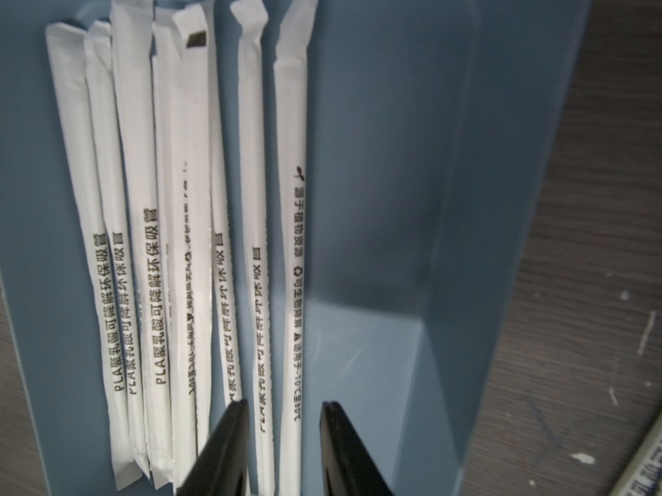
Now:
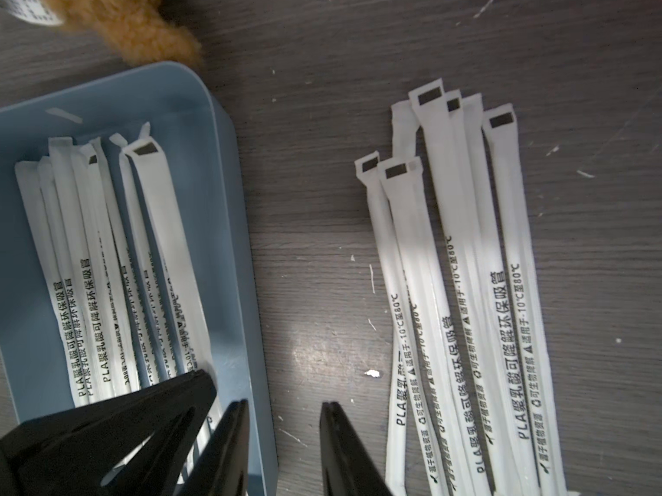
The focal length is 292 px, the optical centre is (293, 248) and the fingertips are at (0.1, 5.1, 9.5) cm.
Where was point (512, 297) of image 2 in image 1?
out of view
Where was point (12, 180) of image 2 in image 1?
[41, 54]
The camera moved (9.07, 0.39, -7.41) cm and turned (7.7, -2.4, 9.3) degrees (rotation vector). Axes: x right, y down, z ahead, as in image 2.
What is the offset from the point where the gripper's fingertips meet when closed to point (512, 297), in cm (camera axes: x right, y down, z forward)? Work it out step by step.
In image 1: out of view, so can't triangulate
Depth by eye ≈ 15.0 cm
Right of the camera = (x − centre x) × depth / focal length = (512 − 293) × 15.0 / 292 = 11.2 cm
Down from the camera = (y − centre y) × depth / focal length = (297 − 248) × 15.0 / 292 = 2.5 cm
Offset = (right, down, depth) − fingertips = (11.2, 2.5, 15.0) − (0.1, 5.1, 9.5) = (11.1, -2.6, 5.5) cm
Would the fingertips close on that exact spot? no
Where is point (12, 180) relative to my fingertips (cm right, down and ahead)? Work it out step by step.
In image 1: (41, 54)
Lens distortion: small
Corrected for the turn = (41, 54) rotated by (-7.7, 2.4, -9.3) degrees = (55, 148)
Shift in x = 55 − 12 = 43 px
Pixels from centre = 55 − 293 = -238 px
Depth = (focal length × move right − pixels from centre × move ahead) / shift = (292 × 9.07 − (-238) × (-7.41)) / 43 = (2648.44 − 1763.58) / 43 = 884.86 / 43 = 20.6 cm
Right of the camera ≈ -19.8 cm
Down from the camera ≈ -4.5 cm
Offset = (right, down, depth) − fingertips = (-19.8, -4.5, 20.6) − (0.1, 5.1, 9.5) = (-19.9, -9.6, 11.1) cm
Would the fingertips close on that exact spot? no
